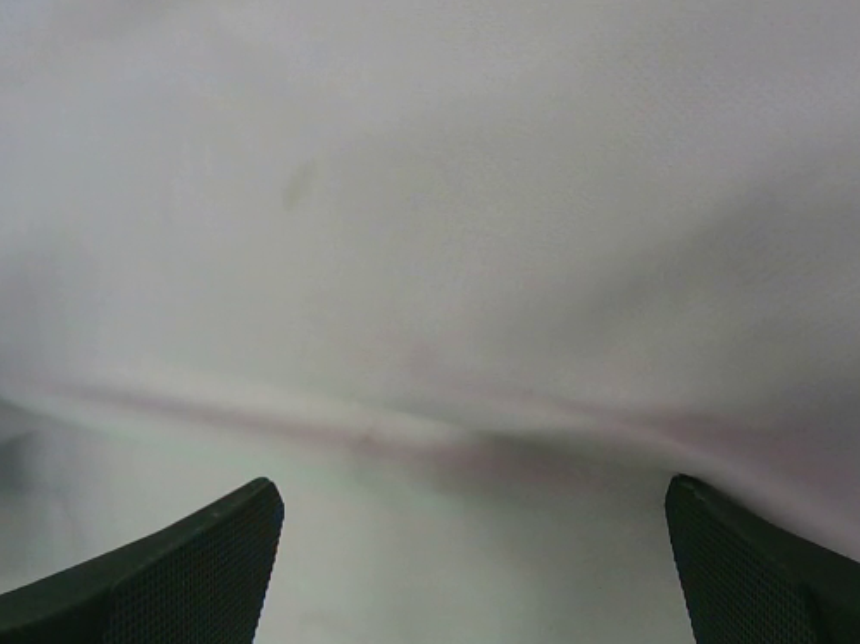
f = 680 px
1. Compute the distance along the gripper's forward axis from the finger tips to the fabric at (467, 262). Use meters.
0.053 meters forward.
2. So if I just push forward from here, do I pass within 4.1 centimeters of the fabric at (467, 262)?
Yes.
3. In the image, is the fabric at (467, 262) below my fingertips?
No.
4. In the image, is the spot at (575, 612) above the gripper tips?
No.
